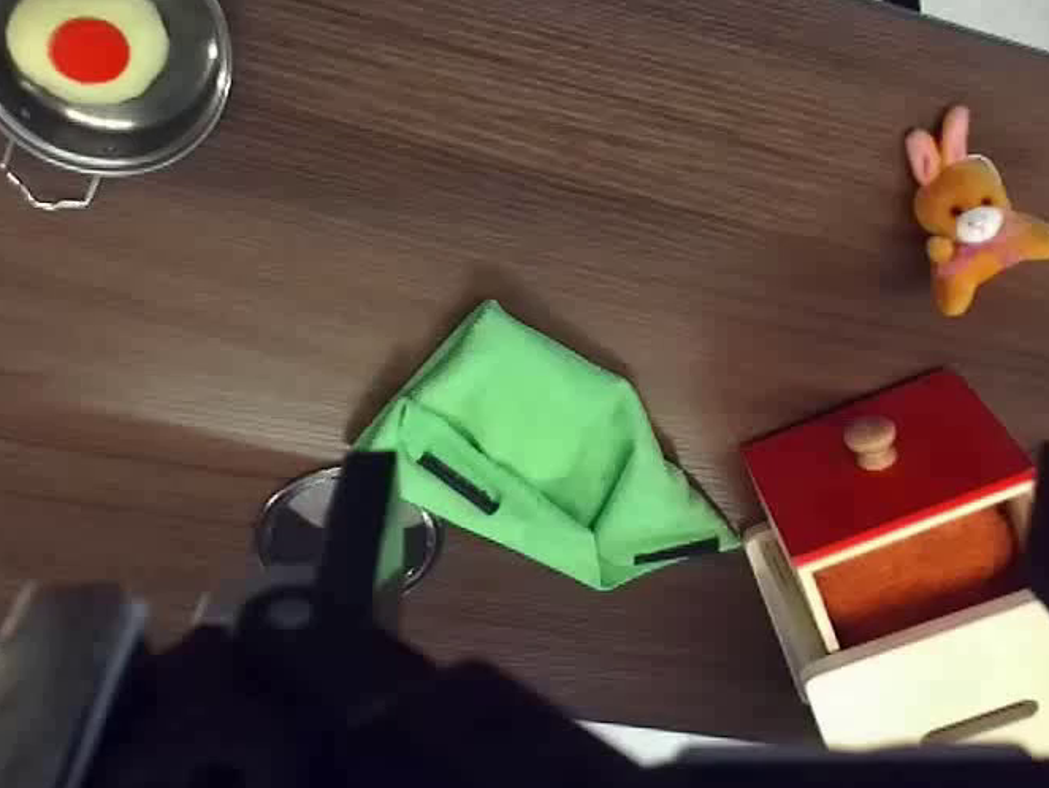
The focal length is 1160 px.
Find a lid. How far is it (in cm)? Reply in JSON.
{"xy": [845, 508], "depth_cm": 54.6}
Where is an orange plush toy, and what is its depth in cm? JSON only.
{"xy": [986, 238], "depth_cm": 50.7}
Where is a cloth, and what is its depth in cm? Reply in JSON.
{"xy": [514, 424], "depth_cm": 55.8}
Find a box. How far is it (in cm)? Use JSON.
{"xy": [937, 658], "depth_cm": 53.7}
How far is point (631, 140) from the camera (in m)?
0.498
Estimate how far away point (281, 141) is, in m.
0.487
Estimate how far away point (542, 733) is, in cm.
9.4
